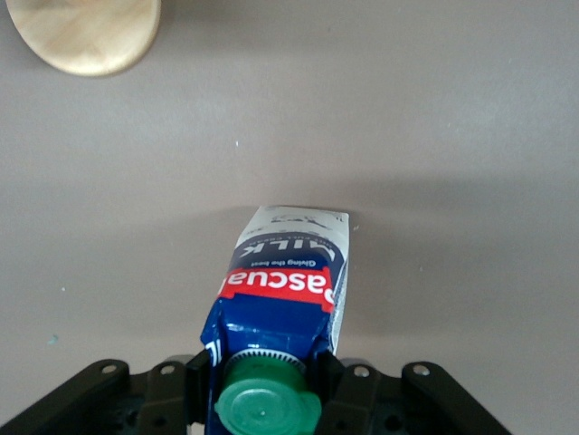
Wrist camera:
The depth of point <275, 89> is 30.8cm.
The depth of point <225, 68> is 30.5cm.
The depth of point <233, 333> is 12.4cm.
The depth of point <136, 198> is 32.8cm.
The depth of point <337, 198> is 32.5cm.
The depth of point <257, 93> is 30.9cm.
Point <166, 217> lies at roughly 33.1cm from the camera.
